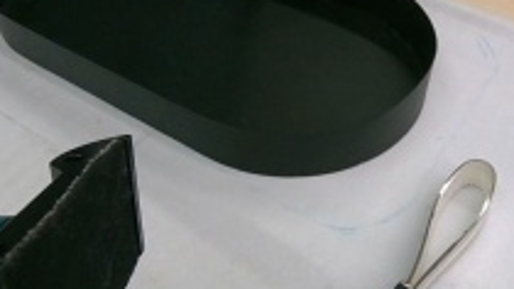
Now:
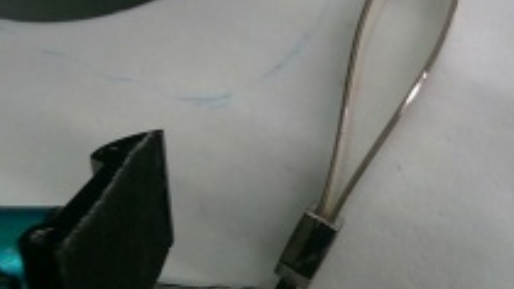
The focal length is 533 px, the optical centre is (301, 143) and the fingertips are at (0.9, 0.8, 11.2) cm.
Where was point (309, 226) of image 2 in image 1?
out of view
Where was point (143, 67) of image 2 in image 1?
[307, 205]
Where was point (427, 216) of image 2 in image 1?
out of view
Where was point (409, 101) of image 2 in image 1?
[464, 240]
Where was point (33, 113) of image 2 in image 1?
[237, 216]
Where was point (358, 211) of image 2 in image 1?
out of view
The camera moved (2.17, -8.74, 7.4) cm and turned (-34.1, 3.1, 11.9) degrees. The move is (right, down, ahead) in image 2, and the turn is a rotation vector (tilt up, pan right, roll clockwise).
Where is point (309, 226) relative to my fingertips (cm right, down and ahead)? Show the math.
Same point in image 1: out of view, so can't triangulate
Depth ≈ 11.7 cm
Right of the camera = (x − centre x) × depth ÷ focal length = (309 − 301) × 11.7 ÷ 533 = 0.2 cm
Down from the camera = (y − centre y) × depth ÷ focal length = (226 − 143) × 11.7 ÷ 533 = 1.8 cm
From the fingertips = (right, down, depth) − fingertips = (0.2, 1.8, 11.7) − (0.9, 0.8, 11.2) = (-0.7, 1.0, 0.5) cm
If I closed now, would that point be between the fingertips? maybe
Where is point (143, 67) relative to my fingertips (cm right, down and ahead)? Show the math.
Same point in image 1: (307, 205)
Lens distortion: small
Without the rotation = (307, 205) rotated by (34.1, -3.1, -11.9) degrees = (254, -131)
Shift in y = -131 − 67 = -198 px
Pixels from centre = -131 − 143 = -274 px
Depth = (focal length × move down − pixels from centre × move ahead) ÷ shift = (533 × (-8.74) − (-274) × 7.4) ÷ (-198) = (-4658.42 − (-2027.6)) ÷ (-198) = -2630.82 ÷ (-198) = 13.3 cm
Right of the camera = (x − centre x) × depth ÷ focal length = (143 − 301) × 13.3 ÷ 533 = -3.9 cm
Down from the camera = (y − centre y) × depth ÷ focal length = (67 − 143) × 13.3 ÷ 533 = -1.9 cm
From the fingertips = (right, down, depth) − fingertips = (-3.9, -1.9, 13.3) − (0.9, 0.8, 11.2) = (-4.8, -2.7, 2.1) cm
If I closed now, would that point be between the fingertips? no
